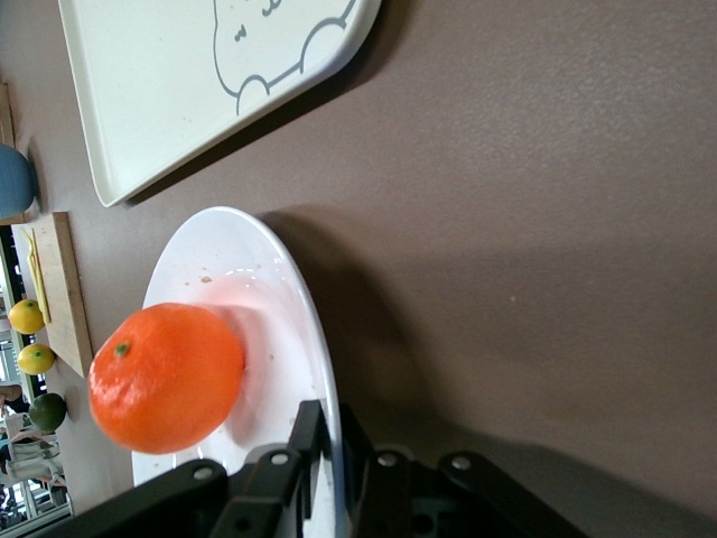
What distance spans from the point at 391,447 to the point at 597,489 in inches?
3.09

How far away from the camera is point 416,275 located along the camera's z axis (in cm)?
15.1

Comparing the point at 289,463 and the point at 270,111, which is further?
the point at 270,111

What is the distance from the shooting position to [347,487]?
0.351 ft

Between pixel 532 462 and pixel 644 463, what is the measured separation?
0.03 m

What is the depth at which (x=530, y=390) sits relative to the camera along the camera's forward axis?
12.6 centimetres

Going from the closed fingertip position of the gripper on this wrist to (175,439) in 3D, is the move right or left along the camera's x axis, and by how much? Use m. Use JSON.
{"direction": "left", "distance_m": 0.075}

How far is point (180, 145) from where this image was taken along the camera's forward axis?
0.888 feet

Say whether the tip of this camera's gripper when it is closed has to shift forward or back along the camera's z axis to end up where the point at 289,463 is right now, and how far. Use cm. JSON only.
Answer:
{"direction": "back", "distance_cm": 4.8}

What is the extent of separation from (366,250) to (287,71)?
0.08m

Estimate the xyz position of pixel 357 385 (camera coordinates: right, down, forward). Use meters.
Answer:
(-0.001, 0.048, 0.183)

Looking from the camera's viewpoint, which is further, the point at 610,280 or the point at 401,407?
the point at 401,407

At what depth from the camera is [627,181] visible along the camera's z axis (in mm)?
99

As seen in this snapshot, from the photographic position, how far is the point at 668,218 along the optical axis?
0.311 feet

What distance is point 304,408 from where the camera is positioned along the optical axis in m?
0.15

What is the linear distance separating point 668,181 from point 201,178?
0.783 ft

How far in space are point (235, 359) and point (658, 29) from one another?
0.21 metres

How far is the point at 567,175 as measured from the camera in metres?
0.11

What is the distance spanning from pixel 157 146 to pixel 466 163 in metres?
0.25

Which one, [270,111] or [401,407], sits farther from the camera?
[270,111]

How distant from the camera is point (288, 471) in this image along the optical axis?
11.3cm

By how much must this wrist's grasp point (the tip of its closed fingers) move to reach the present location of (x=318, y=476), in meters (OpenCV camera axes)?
(-0.004, 0.010, -0.019)

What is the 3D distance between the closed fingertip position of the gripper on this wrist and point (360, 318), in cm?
4.3

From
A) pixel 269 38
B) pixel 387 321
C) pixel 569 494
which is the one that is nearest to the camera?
pixel 569 494

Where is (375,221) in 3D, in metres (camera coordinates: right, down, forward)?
(0.005, -0.018, 0.160)

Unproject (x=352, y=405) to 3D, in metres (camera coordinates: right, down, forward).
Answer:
(-0.004, 0.058, 0.188)

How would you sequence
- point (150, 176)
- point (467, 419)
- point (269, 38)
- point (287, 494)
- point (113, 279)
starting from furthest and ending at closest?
point (113, 279) > point (150, 176) > point (269, 38) > point (467, 419) > point (287, 494)
